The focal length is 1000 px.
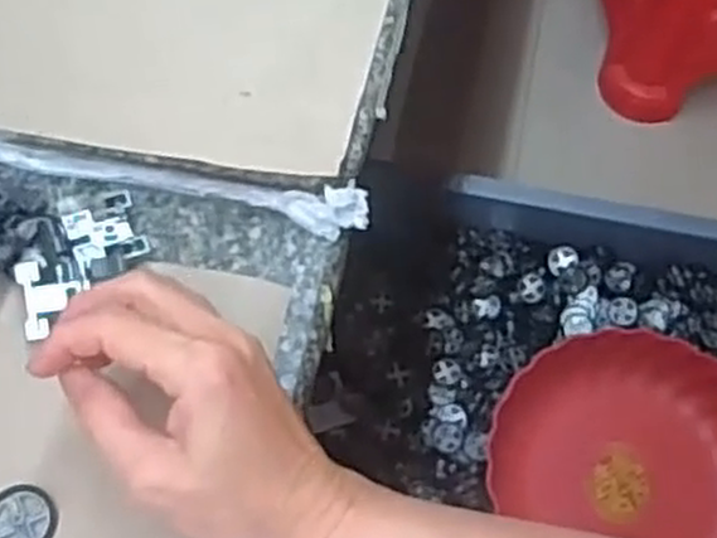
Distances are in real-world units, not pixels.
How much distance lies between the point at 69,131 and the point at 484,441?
49.4cm

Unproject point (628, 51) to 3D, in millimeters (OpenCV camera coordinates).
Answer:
(337, -273, 1267)

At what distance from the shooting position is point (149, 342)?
35.0 cm

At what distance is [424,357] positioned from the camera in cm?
86.2

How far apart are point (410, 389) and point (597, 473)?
0.588 ft

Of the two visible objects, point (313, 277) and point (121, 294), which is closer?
point (121, 294)

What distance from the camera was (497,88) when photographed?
1.32m

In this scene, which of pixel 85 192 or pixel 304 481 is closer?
pixel 304 481

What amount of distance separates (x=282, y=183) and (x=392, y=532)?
0.545 ft

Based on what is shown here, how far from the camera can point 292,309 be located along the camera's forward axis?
1.426ft

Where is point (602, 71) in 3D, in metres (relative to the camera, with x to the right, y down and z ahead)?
(0.321, -0.260, 1.329)

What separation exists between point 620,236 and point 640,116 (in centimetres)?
46.5

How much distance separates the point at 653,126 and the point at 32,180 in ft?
3.33

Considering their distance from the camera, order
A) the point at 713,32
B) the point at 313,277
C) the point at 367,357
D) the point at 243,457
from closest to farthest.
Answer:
1. the point at 243,457
2. the point at 313,277
3. the point at 367,357
4. the point at 713,32

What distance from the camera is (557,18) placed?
4.578ft

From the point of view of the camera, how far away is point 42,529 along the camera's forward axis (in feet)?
1.27

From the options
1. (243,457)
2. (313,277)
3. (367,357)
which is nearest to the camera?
(243,457)

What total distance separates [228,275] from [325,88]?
9.5 centimetres

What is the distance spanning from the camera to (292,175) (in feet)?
1.45

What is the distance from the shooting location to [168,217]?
456 mm

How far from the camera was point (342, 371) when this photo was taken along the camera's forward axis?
851 mm

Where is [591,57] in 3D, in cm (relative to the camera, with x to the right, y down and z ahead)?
(31.7, -28.8, 137.7)
